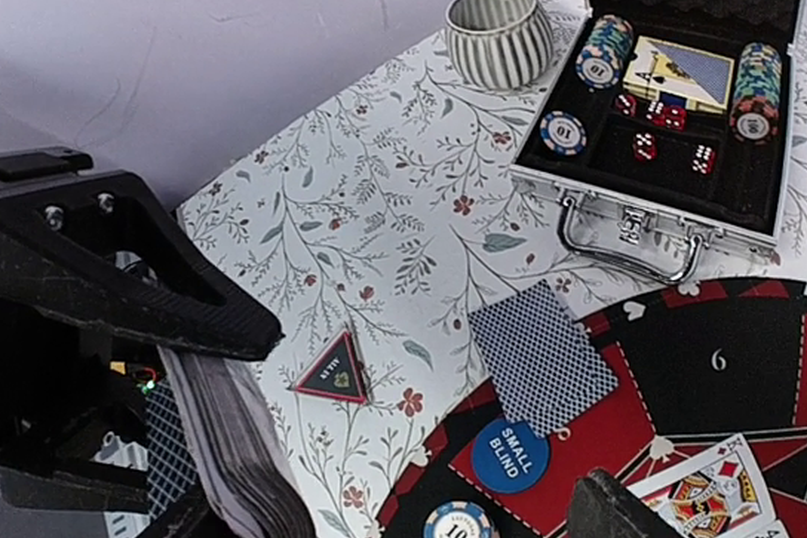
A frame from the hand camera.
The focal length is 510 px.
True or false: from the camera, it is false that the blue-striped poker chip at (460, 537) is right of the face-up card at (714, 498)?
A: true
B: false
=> A
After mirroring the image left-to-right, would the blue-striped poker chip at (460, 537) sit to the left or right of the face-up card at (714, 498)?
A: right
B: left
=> A
